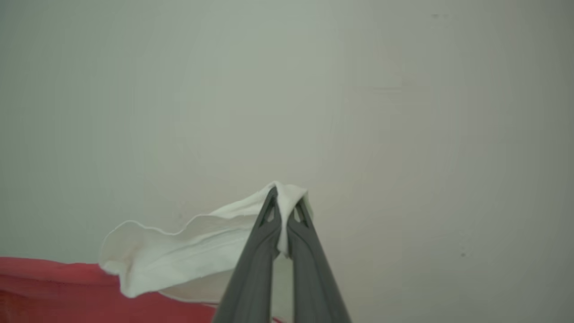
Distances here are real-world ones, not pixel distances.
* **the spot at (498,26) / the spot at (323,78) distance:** 24.6 cm
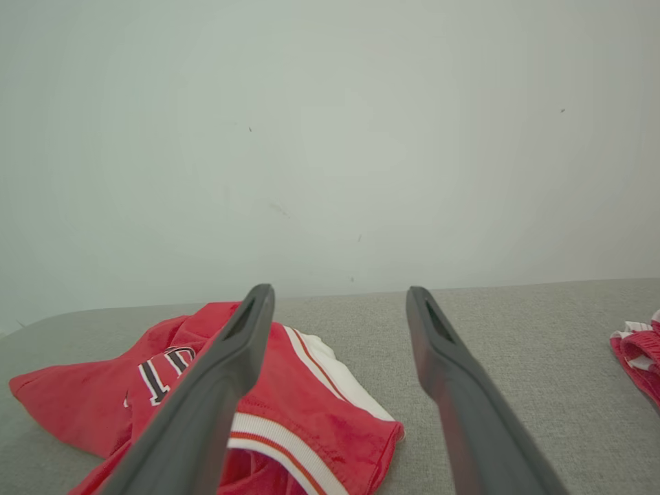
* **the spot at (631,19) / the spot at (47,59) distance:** 105.7 cm
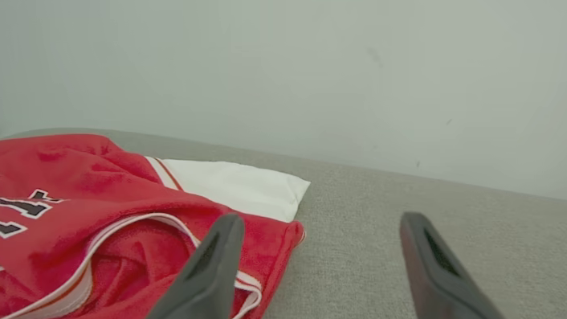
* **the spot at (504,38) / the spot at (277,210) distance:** 54.0 cm
